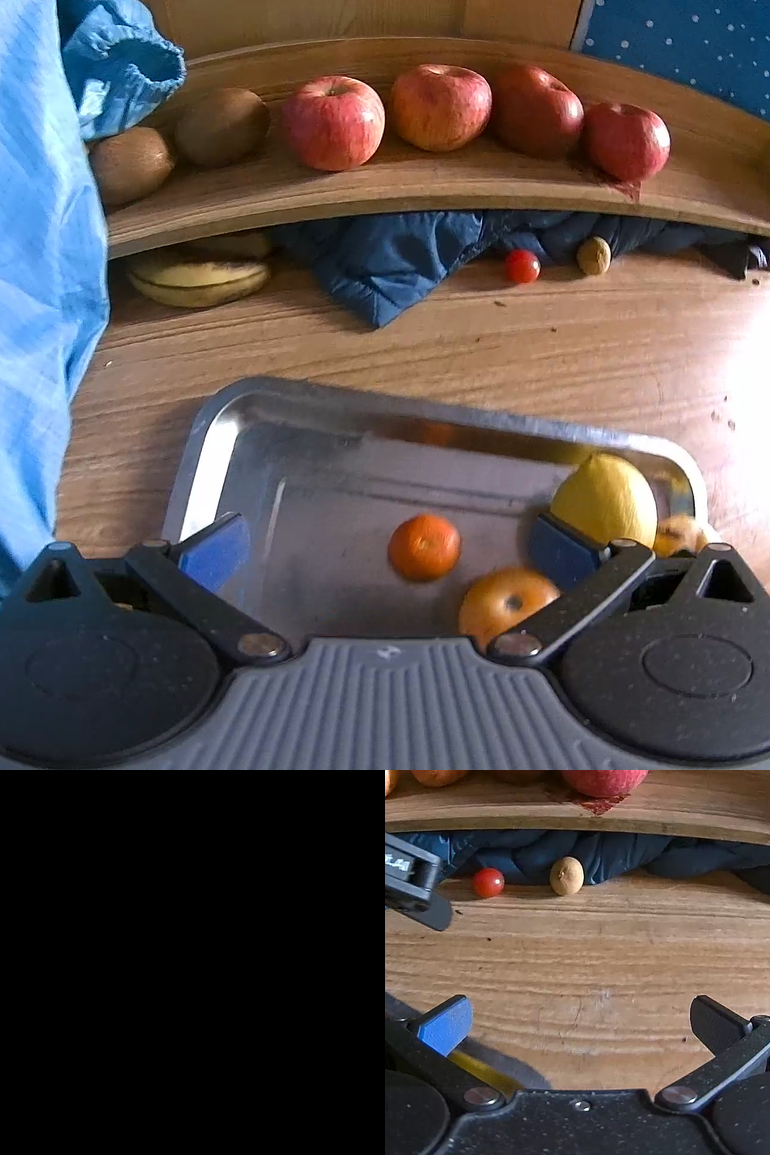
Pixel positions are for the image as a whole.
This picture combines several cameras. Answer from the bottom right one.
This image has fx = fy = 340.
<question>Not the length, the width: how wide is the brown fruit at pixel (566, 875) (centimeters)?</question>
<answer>2.7</answer>
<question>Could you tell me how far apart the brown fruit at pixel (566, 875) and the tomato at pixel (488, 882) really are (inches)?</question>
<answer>2.4</answer>
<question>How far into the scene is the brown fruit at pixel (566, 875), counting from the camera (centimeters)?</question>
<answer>25.2</answer>
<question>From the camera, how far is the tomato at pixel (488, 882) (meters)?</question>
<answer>0.257</answer>
